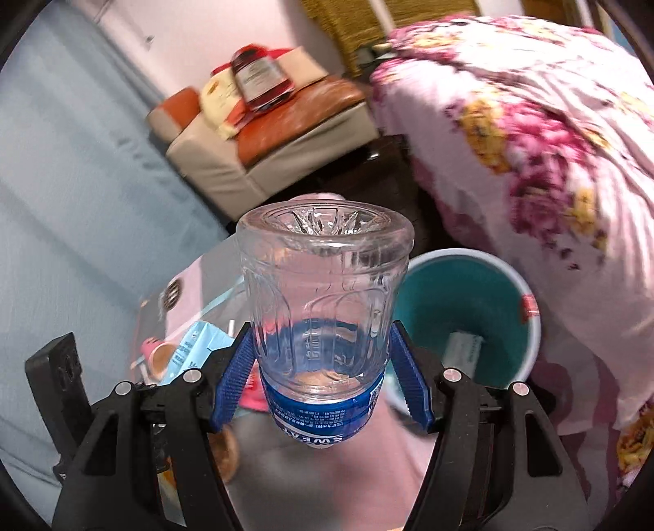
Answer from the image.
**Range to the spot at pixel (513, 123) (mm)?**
I'd say 233 millimeters.

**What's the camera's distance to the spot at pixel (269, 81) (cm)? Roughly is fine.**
It's 105 centimeters away.

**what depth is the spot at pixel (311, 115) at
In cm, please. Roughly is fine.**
It's about 98 centimeters away.

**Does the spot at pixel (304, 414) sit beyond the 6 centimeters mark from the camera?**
yes

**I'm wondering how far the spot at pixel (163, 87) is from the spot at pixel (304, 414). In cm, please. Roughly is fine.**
It's about 189 centimeters.

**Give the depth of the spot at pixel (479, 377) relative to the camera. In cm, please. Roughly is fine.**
39 centimeters or so.

